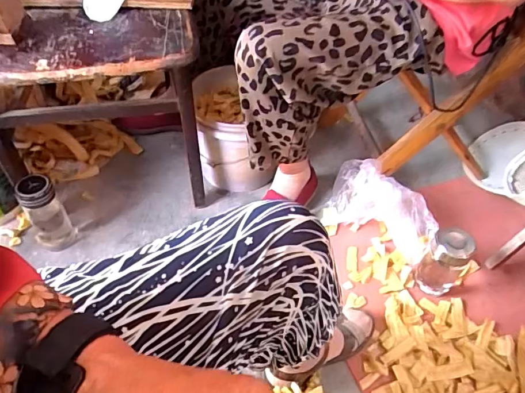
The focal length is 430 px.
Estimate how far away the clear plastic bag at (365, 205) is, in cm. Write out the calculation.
Edge pixels: (337, 174), (433, 236)
True size ≈ 24.9 cm
Size in pixels = √((433 − 337)² + (236 − 174)²) = 114 px
Distance from the camera = focal length × true size ÷ size in pixels = 430 × 24.9 ÷ 114 = 93.9 cm
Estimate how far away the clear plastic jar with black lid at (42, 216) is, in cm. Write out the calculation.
Edge pixels: (26, 176), (64, 248)
True size ≈ 16.8 cm
Size in pixels = √((64 − 26)² + (248 − 176)²) = 81 px
Distance from the camera = focal length × true size ÷ size in pixels = 430 × 16.8 ÷ 81 = 89.2 cm
